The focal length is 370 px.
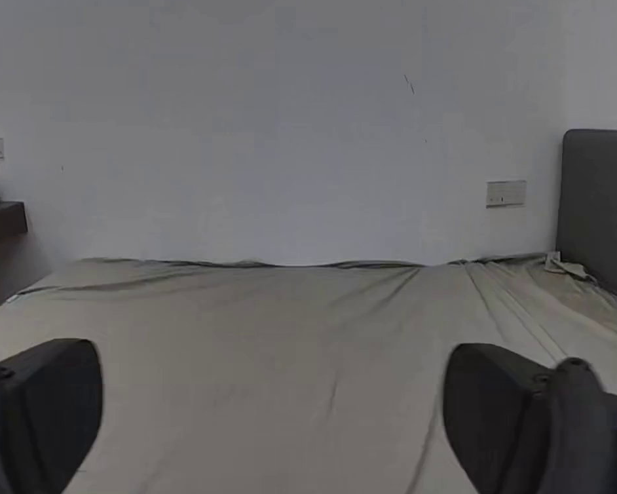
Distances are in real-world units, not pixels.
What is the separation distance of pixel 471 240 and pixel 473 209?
0.403ft

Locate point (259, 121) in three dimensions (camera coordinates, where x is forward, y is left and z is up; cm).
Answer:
(121.1, 16.7, 42.6)

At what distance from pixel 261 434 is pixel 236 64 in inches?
43.47

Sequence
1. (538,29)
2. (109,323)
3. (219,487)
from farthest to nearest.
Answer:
1. (538,29)
2. (109,323)
3. (219,487)

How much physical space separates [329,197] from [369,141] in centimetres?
23.8

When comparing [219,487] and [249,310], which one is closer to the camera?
[219,487]

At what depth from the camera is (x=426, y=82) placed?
3.821ft

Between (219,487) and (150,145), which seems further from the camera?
(150,145)

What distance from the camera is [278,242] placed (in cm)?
135.6

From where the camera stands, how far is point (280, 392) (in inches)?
28.51

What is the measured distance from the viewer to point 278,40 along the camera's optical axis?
111.7 centimetres

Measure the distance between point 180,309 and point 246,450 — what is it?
561 mm

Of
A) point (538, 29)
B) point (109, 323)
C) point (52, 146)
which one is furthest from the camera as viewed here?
point (52, 146)

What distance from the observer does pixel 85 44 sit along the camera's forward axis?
3.614ft

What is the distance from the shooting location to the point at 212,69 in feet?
3.768

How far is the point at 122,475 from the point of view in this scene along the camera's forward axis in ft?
1.593

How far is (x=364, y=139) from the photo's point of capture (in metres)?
1.232

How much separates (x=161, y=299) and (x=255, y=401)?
21.55 inches

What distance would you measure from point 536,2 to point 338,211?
3.728ft

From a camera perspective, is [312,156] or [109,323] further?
[312,156]

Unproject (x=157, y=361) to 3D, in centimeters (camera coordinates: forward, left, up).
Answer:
(79.7, 33.8, -27.7)

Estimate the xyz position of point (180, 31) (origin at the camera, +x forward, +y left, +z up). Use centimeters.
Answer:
(109.9, 44.8, 74.8)

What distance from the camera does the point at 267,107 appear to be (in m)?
1.195
